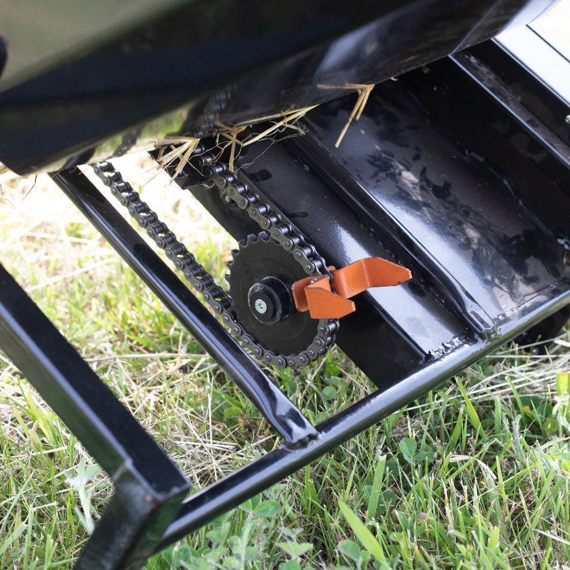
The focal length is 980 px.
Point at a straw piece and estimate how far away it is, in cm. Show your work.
Pixel: (279, 124)
Opposite edges: (241, 145), (316, 105)
Apparent size = sqrt((316 - 241)**2 + (145 - 105)**2) = 85 px
Actual size ~ 7.9 cm
Depth = focal length * actual size / apparent size = 980 * 7.9 / 85 = 91.1 cm
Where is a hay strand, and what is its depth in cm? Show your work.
Pixel: (357, 107)
Opposite edges: (337, 147), (366, 85)
Apparent size = sqrt((366 - 337)**2 + (147 - 85)**2) = 68 px
Actual size ~ 6.5 cm
Depth = focal length * actual size / apparent size = 980 * 6.5 / 68 = 93.7 cm
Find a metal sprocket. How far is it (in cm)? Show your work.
Pixel: (286, 271)
Opposite edges: (244, 240), (310, 359)
Apparent size = sqrt((310 - 244)**2 + (359 - 240)**2) = 136 px
Actual size ~ 13.2 cm
Depth = focal length * actual size / apparent size = 980 * 13.2 / 136 = 95.1 cm
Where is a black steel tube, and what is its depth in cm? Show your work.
Pixel: (187, 308)
Opposite edges: (64, 171), (305, 440)
Apparent size = sqrt((305 - 64)**2 + (440 - 171)**2) = 361 px
Actual size ~ 32.1 cm
Depth = focal length * actual size / apparent size = 980 * 32.1 / 361 = 87.1 cm
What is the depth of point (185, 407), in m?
1.062
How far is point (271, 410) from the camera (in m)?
0.818
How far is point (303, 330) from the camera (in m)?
0.930
